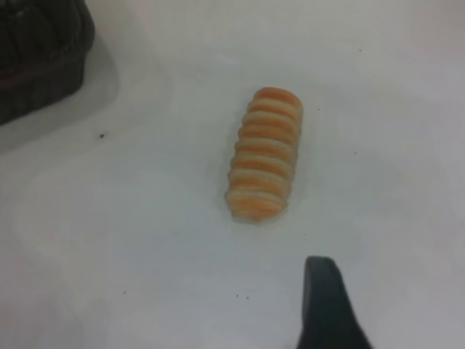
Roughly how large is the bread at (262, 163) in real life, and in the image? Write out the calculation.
Real size ~ 14.1 cm
Edges: (253, 221), (276, 88)
Apparent size = sqrt((276 - 253)**2 + (221 - 88)**2) = 135 px
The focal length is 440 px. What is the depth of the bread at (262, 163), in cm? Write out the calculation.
Depth = focal length * real size / apparent size = 440 * 14.1 / 135 = 46.0 cm
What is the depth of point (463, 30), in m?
0.54
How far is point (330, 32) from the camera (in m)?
0.54
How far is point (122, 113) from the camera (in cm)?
50.2
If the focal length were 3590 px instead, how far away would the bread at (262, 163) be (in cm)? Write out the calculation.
Depth = focal length * real size / apparent size = 3590 * 14.1 / 135 = 375.0 cm
